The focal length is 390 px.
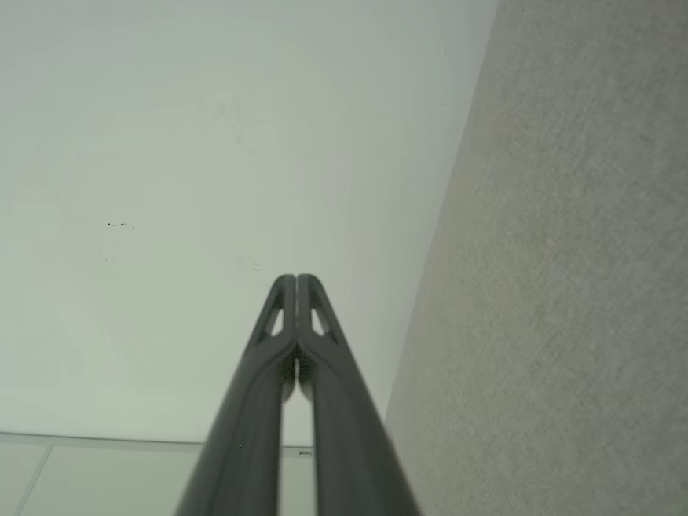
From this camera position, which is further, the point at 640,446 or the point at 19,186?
the point at 19,186

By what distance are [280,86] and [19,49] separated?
35.1 centimetres

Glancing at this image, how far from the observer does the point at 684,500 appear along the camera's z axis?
141 mm

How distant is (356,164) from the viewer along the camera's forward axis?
562 millimetres

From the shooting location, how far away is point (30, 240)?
55.4 centimetres

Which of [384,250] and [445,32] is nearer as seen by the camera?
[445,32]

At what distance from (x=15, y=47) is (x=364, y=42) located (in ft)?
1.52

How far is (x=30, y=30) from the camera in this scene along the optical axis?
17.30 inches

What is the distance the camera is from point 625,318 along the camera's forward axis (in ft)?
0.52

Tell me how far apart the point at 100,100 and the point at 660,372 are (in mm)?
622

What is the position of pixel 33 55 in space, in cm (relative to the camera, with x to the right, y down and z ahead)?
(-41.0, -27.1, 45.3)

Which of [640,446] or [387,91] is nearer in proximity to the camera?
[640,446]

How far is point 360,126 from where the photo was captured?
1.799 feet

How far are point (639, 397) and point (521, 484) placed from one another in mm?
101

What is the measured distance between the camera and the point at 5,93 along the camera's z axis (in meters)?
0.47

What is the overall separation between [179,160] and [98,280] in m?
0.26

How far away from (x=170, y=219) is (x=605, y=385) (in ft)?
1.84

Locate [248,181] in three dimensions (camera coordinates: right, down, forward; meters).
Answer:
(-0.142, -0.114, 0.560)

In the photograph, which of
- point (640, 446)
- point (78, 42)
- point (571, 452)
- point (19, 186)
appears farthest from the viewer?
point (19, 186)

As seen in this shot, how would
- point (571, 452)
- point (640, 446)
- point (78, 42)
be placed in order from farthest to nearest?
point (78, 42) → point (571, 452) → point (640, 446)

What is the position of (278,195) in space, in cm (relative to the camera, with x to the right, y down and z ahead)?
(-9.9, -9.5, 56.8)

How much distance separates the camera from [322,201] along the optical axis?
1.894ft

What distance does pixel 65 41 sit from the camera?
1.483ft
